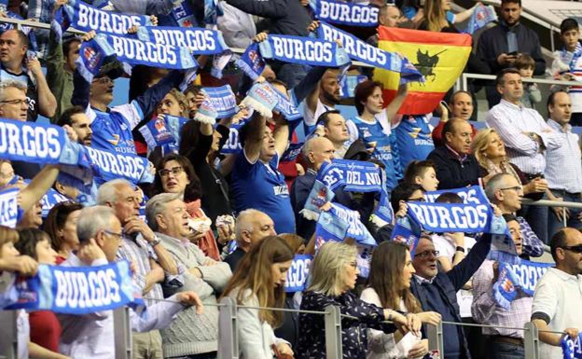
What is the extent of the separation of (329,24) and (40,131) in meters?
13.3

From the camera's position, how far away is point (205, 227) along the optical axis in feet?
69.6

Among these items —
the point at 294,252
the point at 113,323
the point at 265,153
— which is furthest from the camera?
the point at 265,153

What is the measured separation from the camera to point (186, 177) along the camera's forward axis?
73.3ft

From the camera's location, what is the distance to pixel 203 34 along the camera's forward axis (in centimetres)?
2656

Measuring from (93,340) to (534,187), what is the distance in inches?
474

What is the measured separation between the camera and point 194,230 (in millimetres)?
20797

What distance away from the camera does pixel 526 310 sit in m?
23.0

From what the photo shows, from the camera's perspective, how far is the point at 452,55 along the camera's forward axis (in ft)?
106

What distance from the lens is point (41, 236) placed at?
16.2 meters

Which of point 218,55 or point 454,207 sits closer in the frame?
point 454,207

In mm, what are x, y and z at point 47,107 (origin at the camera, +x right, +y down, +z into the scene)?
(-1777, -526, 24734)

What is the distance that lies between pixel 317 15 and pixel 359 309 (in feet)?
37.7

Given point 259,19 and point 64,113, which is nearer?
point 64,113

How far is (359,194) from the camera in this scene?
25.6m

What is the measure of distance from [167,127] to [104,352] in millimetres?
8220

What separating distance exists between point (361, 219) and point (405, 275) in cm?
499

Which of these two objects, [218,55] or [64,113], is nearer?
[64,113]

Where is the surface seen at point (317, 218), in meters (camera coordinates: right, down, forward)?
(0.18, 0.28, 23.69)

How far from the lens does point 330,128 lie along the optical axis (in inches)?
1041

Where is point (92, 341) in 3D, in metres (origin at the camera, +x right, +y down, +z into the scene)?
(-0.99, 0.80, 16.89)

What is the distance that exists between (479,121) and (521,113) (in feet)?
4.18

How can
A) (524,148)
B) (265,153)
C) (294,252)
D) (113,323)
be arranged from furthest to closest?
(524,148)
(265,153)
(294,252)
(113,323)
